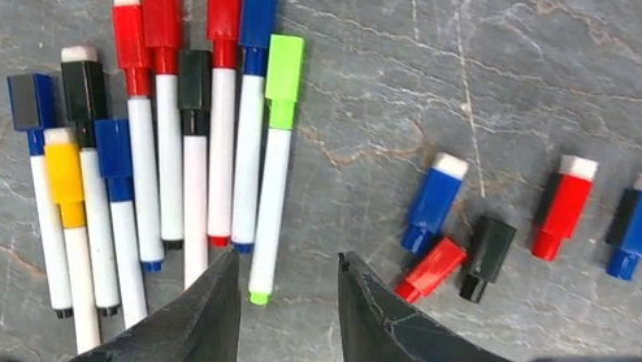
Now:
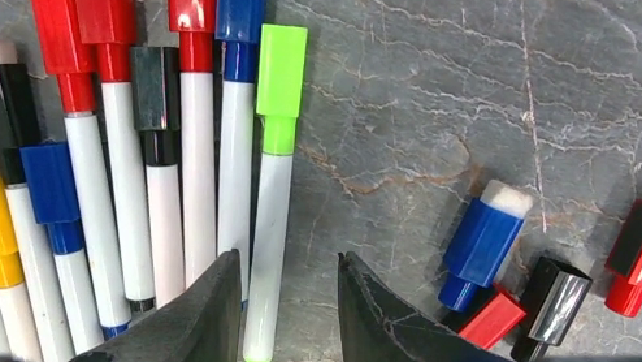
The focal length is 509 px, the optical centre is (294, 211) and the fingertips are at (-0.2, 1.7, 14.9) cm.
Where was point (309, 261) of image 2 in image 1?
[302, 216]
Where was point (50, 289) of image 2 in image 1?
[105, 230]
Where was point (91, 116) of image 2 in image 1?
[146, 99]
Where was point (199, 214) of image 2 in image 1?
[220, 173]
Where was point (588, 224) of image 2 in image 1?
[515, 190]
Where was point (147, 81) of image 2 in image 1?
[189, 74]
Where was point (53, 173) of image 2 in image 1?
[116, 140]
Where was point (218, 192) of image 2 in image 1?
[236, 156]
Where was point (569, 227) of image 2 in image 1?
[502, 192]
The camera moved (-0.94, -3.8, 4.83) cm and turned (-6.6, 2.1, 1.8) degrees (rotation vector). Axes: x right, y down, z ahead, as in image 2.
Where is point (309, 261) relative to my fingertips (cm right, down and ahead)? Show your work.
In image 1: (302, 216)
Lens distortion: small
Without the rotation = (302, 216) rotated by (6.6, -2.1, -1.8) degrees = (283, 157)
Shift in y = 157 - 261 = -104 px
Pixels from centre = 157 - 211 = -54 px
Depth = (focal length · move down - pixels from centre · move ahead) / shift = (509 · (-3.8) - (-54) · 4.83) / (-104) = (-1934.2 - (-260.82)) / (-104) = -1673.38 / (-104) = 16.1 cm
Right of the camera = (x - centre x) · depth / focal length = (309 - 294) · 16.1 / 509 = 0.5 cm
Down from the camera = (y - centre y) · depth / focal length = (261 - 211) · 16.1 / 509 = 1.6 cm
From the fingertips = (right, down, depth) - fingertips = (0.5, 1.6, 16.1) - (-0.2, 1.7, 14.9) = (0.7, -0.1, 1.2) cm
Between the fingers? maybe
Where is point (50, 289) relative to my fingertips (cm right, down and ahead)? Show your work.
In image 1: (105, 230)
Lens distortion: small
Without the rotation = (105, 230) rotated by (6.6, -2.1, -1.8) degrees = (83, 177)
Shift in y = 177 - 289 = -112 px
Pixels from centre = 177 - 211 = -34 px
Depth = (focal length · move down - pixels from centre · move ahead) / shift = (509 · (-3.8) - (-34) · 4.83) / (-112) = (-1934.2 - (-164.22)) / (-112) = -1769.98 / (-112) = 15.8 cm
Right of the camera = (x - centre x) · depth / focal length = (50 - 294) · 15.8 / 509 = -7.6 cm
Down from the camera = (y - centre y) · depth / focal length = (289 - 211) · 15.8 / 509 = 2.4 cm
From the fingertips = (right, down, depth) - fingertips = (-7.6, 2.4, 15.8) - (-0.2, 1.7, 14.9) = (-7.4, 0.7, 0.9) cm
Between the fingers? no
